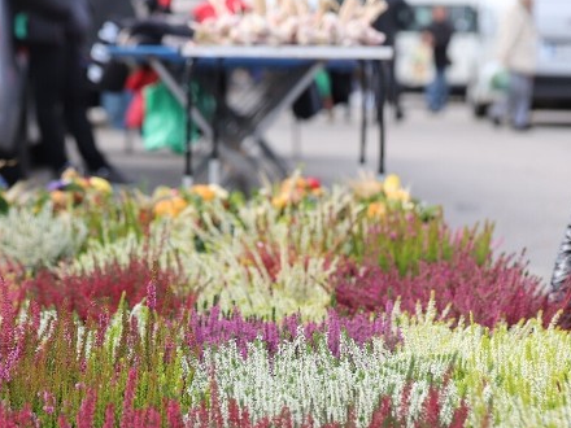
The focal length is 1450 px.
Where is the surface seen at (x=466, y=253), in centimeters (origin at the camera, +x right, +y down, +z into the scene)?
(62, 13, 494)

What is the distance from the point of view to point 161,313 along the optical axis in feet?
13.0

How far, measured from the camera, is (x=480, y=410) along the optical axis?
2.78 meters

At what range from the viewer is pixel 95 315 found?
3.84 m

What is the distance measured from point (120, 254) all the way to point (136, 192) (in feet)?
5.93

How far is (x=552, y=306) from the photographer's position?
421 cm

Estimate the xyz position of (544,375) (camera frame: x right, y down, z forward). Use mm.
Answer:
(552, 345, 3093)

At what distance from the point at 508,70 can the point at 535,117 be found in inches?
166

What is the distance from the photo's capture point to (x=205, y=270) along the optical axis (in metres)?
4.79

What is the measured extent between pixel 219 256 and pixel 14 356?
1.84m

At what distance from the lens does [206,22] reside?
970 centimetres

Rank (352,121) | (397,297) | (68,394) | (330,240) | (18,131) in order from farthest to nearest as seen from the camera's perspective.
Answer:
(352,121) > (18,131) > (330,240) > (397,297) > (68,394)

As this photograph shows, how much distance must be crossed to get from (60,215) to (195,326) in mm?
2348

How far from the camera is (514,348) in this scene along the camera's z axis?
3.34 meters

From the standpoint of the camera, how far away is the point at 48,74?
10.2 m

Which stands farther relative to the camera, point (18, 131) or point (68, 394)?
point (18, 131)

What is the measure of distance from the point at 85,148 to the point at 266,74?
4.81ft

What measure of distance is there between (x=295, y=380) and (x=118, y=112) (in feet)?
47.6

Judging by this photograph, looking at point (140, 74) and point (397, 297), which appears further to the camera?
point (140, 74)

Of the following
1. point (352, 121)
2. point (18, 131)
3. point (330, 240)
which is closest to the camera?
point (330, 240)

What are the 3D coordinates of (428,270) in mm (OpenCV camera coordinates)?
(456, 180, 4616)

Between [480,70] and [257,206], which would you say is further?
[480,70]

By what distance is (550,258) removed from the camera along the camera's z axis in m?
7.79
